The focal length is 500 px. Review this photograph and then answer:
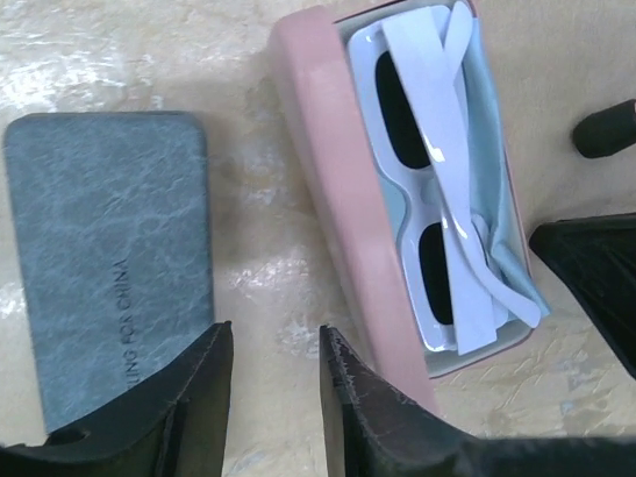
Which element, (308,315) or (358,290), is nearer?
(358,290)

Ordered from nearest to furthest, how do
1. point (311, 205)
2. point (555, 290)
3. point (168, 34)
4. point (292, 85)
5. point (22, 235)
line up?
point (292, 85) < point (22, 235) < point (168, 34) < point (311, 205) < point (555, 290)

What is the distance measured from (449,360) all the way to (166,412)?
193mm

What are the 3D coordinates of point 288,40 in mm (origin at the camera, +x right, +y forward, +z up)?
(-7, 123, 48)

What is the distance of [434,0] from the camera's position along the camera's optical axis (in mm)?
202

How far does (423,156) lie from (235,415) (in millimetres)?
148

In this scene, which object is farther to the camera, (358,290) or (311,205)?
(311,205)

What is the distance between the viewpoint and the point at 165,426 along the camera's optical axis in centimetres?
7.5

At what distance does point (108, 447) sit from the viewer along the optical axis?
64mm

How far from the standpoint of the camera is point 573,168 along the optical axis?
0.24m

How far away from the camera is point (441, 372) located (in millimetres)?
250

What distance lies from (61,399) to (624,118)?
9.81 inches

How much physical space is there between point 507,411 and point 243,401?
0.14m

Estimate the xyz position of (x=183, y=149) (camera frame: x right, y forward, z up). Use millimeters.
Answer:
(-46, 168, 30)

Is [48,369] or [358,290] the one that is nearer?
[358,290]

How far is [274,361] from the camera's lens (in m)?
0.23

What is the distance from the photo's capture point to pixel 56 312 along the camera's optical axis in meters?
0.17

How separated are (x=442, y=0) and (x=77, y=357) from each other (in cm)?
19.8

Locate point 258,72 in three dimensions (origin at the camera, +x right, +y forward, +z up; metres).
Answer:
(-0.024, 0.199, 0.066)

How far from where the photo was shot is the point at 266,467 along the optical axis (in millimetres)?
247

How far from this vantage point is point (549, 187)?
236 mm

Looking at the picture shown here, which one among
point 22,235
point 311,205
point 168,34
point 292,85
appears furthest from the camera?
point 311,205

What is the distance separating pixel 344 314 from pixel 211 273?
76mm
